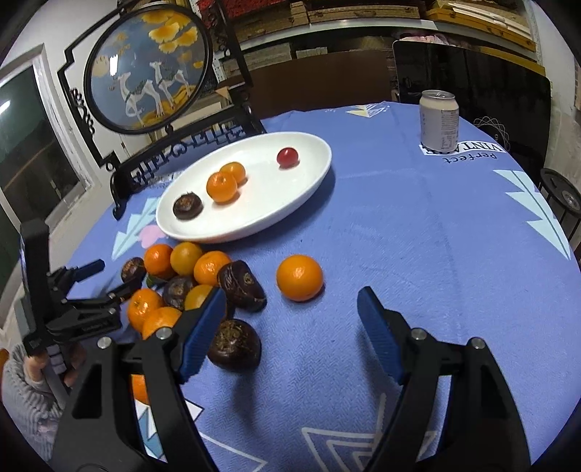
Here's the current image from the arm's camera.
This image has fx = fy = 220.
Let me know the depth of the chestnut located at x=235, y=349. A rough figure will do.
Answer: about 13 cm
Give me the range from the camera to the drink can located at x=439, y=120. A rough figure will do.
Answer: about 23 cm
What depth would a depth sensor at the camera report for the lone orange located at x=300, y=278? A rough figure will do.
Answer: about 16 cm
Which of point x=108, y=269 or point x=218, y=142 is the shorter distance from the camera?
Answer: point x=108, y=269
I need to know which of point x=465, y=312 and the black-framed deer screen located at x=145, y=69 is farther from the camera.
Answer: the black-framed deer screen located at x=145, y=69
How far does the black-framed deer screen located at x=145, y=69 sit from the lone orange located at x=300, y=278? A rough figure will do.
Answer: about 49 cm
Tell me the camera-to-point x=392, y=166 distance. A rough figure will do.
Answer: about 27 cm
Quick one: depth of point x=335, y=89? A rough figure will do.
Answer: about 90 cm
